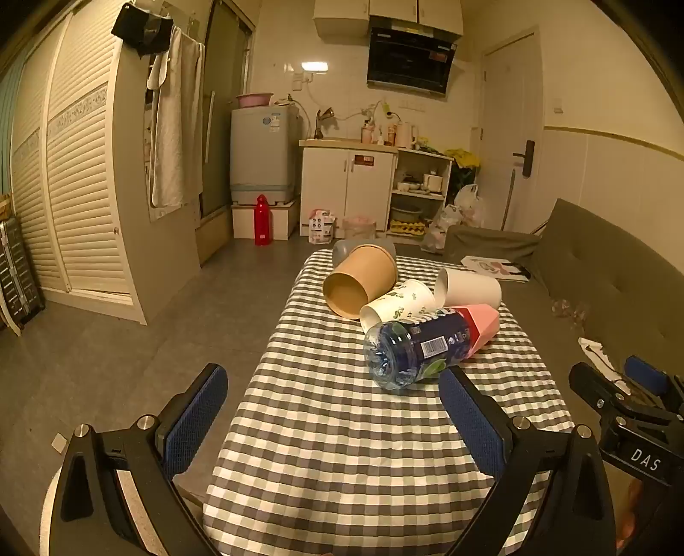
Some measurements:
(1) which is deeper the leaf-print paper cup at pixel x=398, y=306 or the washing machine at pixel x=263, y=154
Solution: The washing machine is deeper.
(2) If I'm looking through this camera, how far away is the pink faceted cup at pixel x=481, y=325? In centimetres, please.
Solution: The pink faceted cup at pixel x=481, y=325 sits about 27 centimetres away.
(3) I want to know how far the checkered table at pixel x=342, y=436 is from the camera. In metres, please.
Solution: Roughly 0.21 metres.
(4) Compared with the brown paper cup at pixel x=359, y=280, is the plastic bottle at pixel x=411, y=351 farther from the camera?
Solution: No
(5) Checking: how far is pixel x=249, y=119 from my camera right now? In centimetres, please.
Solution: Pixel x=249, y=119 sits about 153 centimetres away.
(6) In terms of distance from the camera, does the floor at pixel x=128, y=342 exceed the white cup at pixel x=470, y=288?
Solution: Yes
